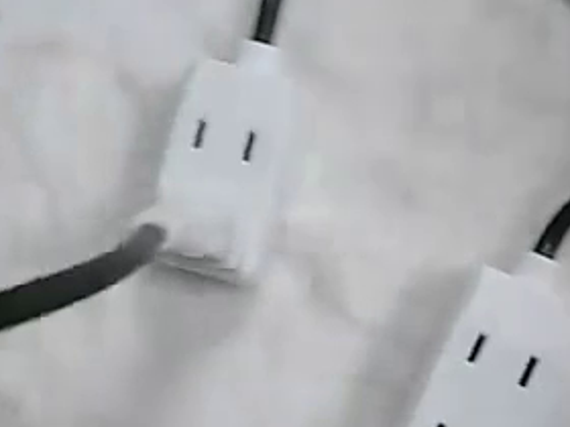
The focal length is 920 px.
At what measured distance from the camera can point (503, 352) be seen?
0.714 feet

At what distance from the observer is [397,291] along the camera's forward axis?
0.734 ft

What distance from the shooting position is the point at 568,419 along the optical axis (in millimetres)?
214

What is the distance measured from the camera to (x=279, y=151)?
0.23m

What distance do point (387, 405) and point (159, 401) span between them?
5.7cm

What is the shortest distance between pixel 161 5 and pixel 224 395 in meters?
0.10

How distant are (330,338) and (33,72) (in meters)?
0.10

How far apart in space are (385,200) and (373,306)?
0.03 meters

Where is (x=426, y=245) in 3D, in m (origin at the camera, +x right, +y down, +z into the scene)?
(0.034, 0.008, 0.225)

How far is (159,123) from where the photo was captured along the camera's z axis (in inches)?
9.33

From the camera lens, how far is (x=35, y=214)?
9.38 inches

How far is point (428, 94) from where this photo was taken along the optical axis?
23.0cm

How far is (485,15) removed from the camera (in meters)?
0.23

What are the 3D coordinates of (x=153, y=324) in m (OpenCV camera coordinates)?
(-0.033, 0.028, 0.230)

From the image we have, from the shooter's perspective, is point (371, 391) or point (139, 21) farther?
point (139, 21)

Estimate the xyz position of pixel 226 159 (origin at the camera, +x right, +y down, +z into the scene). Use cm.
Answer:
(-1.4, -1.3, 22.6)

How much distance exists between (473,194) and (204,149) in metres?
0.07

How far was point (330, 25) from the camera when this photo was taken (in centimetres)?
23.5

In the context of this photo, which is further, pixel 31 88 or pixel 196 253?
pixel 31 88

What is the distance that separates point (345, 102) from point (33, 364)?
104 mm
